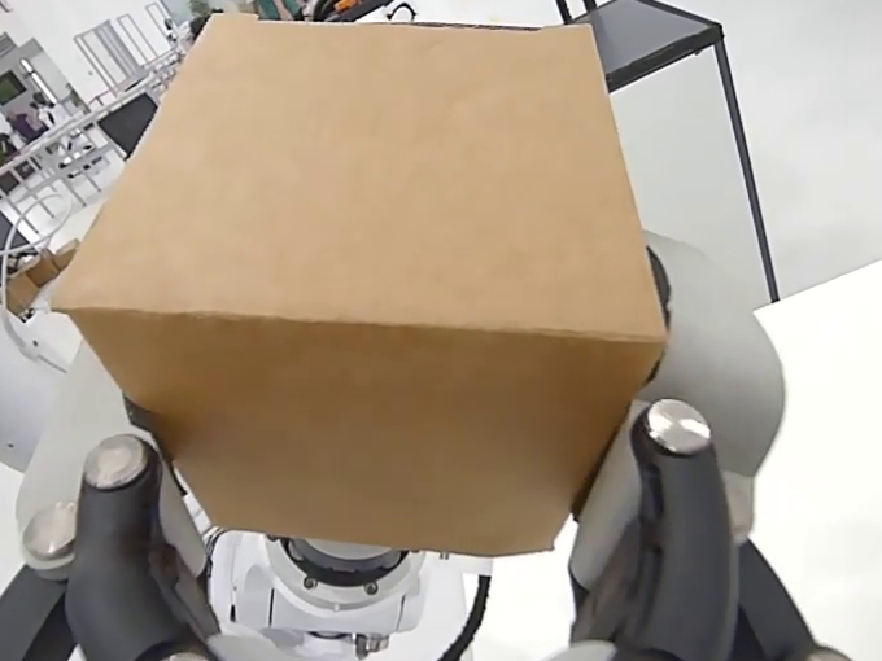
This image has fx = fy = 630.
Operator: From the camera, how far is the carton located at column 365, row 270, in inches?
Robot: The carton located at column 365, row 270 lies at roughly 3.3 in from the camera.
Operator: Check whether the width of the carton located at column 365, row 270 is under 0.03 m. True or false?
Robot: False
